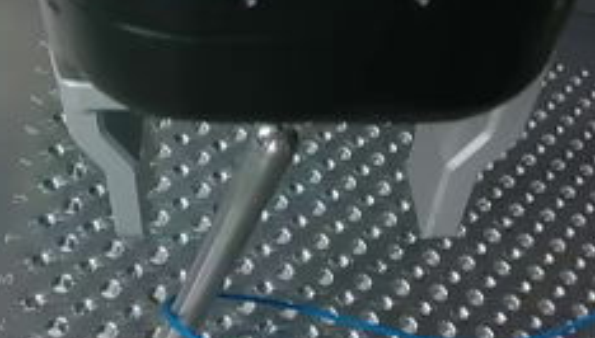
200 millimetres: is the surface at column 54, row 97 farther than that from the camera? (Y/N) Y.
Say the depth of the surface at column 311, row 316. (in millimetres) ~348 millimetres.
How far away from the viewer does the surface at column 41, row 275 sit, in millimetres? ~314 millimetres.
